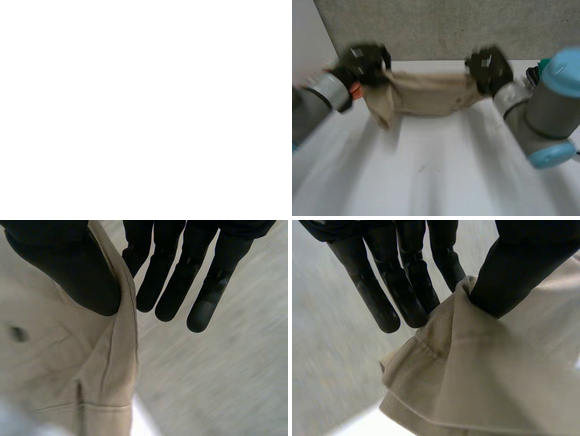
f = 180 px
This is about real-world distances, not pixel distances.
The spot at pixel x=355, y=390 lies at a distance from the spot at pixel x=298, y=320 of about 28 centimeters.
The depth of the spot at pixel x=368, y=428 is 49 centimeters.
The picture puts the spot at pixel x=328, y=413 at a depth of 55 centimeters.
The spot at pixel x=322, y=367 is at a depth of 54 centimeters.
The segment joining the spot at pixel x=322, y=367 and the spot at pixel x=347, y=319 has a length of 17 centimeters.
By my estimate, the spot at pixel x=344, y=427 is 56 centimeters from the camera.
